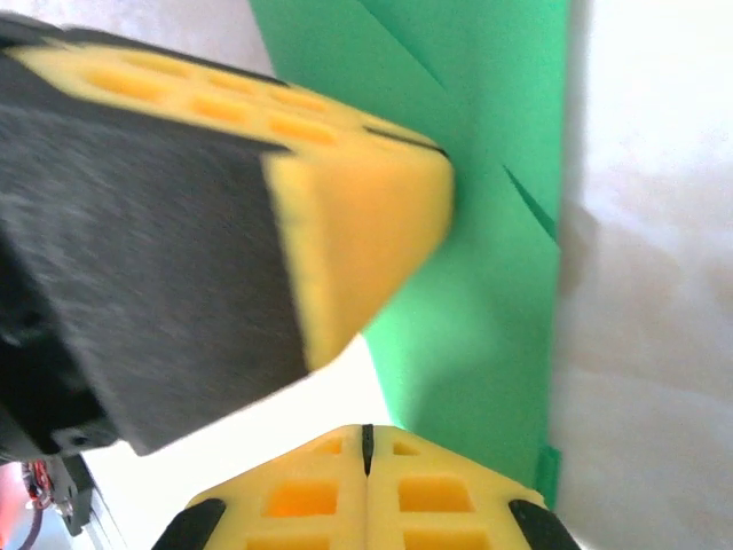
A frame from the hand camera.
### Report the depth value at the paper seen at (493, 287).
Approximately 87 millimetres.

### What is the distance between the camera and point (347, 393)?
Approximately 119 millimetres.

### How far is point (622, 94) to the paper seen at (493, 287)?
Approximately 38 millimetres.

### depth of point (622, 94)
Approximately 67 millimetres.

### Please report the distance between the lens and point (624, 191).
Approximately 70 millimetres.

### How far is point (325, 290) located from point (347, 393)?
Approximately 63 millimetres.

